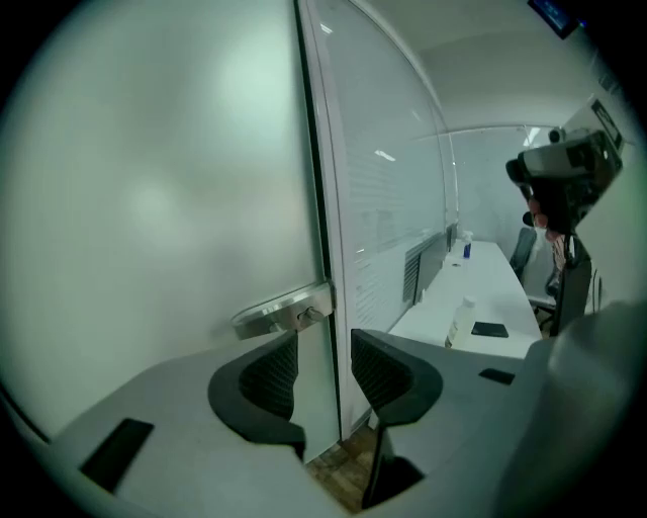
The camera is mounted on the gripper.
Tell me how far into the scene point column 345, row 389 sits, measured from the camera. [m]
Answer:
0.383
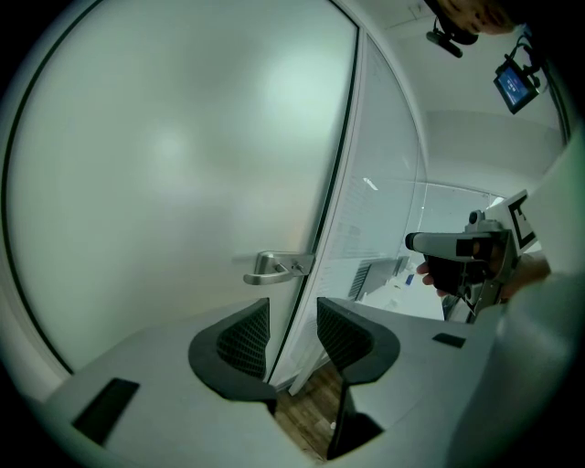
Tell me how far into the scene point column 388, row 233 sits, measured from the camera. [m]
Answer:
0.805
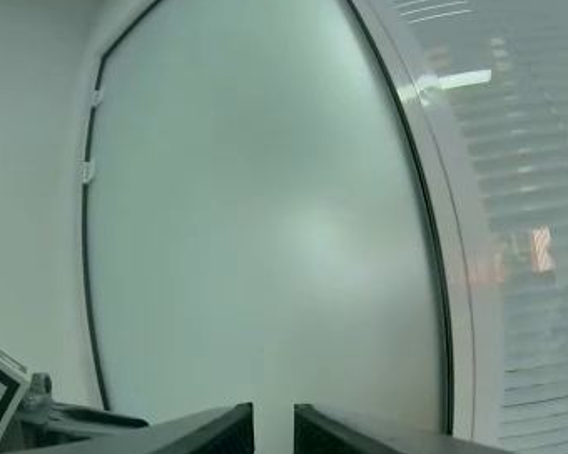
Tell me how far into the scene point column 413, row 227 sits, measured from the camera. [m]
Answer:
0.294
